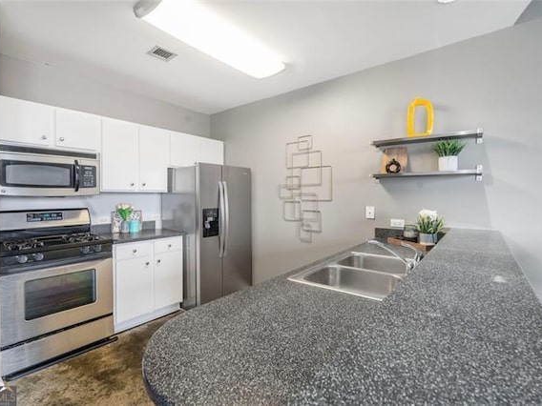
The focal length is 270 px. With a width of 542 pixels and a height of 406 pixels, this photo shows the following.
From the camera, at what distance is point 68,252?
2061mm

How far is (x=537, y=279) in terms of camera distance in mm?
1957

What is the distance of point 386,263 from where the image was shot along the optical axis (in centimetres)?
190

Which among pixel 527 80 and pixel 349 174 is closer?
pixel 527 80

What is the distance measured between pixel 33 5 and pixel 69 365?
8.30 ft

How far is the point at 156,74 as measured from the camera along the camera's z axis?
2657mm

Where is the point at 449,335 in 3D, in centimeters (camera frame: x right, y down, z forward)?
(34, 25, 52)

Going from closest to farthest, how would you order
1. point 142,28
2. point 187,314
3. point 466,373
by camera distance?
point 466,373 < point 187,314 < point 142,28

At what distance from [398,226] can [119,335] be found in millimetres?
2735

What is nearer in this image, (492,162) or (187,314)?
(187,314)

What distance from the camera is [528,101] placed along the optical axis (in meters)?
1.98

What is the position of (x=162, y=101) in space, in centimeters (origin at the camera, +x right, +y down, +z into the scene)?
(-139, -130, 340)

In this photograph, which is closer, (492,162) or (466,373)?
(466,373)

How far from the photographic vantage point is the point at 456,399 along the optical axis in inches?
13.8

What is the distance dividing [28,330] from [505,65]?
3.99 meters

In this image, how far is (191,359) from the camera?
2.34ft

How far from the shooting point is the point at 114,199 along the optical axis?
2920mm

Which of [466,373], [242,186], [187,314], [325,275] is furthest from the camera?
[242,186]

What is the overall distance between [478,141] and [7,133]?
11.9 feet

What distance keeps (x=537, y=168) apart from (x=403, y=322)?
84.9 inches

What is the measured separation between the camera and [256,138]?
3466 mm

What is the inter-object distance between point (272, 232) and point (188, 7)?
2347 millimetres

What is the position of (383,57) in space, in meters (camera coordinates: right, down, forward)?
(0.99, -1.29, 2.42)
